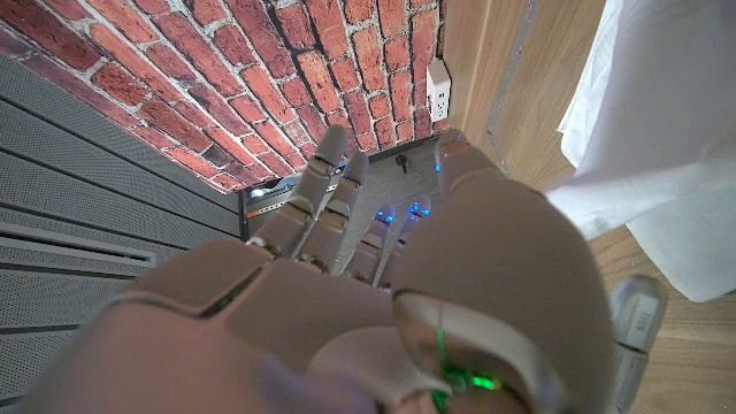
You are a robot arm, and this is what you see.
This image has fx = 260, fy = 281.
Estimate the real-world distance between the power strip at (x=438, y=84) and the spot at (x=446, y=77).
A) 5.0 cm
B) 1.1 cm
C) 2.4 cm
C)
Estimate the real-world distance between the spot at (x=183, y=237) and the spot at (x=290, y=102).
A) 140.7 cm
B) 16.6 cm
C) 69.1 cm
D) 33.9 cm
A)
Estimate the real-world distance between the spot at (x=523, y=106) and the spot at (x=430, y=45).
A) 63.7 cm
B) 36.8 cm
B)
